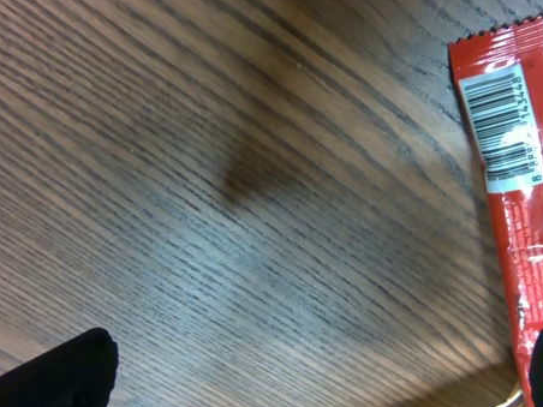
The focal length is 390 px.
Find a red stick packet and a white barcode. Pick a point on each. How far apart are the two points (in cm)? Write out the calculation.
Red stick packet: pixel (523, 65), depth ≈ 10.0 cm
White barcode: pixel (496, 97), depth ≈ 10.3 cm
Gap in the image plane ≈ 0.9 cm
Depth gap = 10.3 - 10.0 = 0.3 cm
Distance = √(gap in the image plane² + depth gap²) = √(0.9² + 0.3²) = 0.9 cm
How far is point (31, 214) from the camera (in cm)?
13.5
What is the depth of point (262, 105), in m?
0.114
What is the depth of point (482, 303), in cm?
13.3
